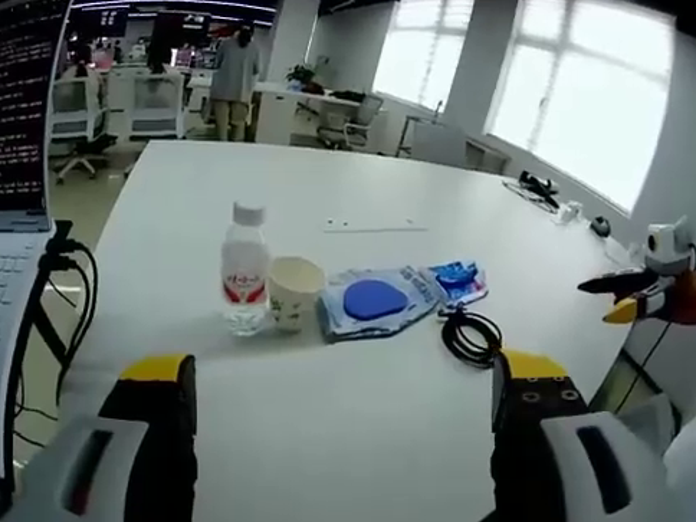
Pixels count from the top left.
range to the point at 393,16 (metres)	3.63
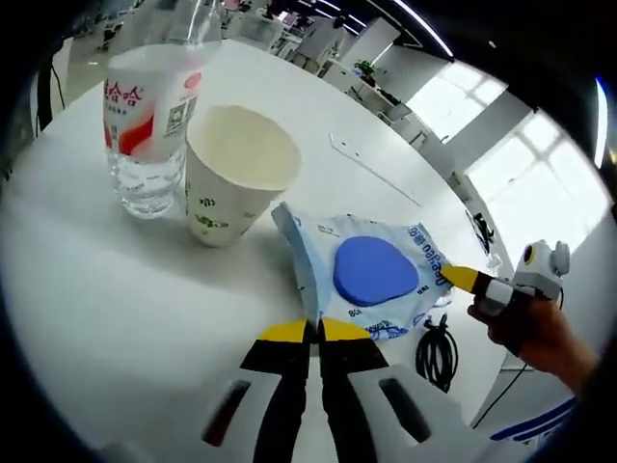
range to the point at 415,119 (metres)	3.19
